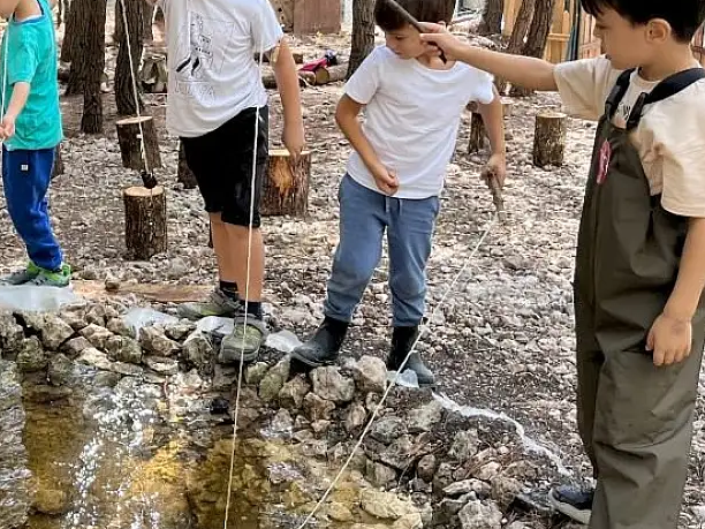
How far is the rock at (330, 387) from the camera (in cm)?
335.4
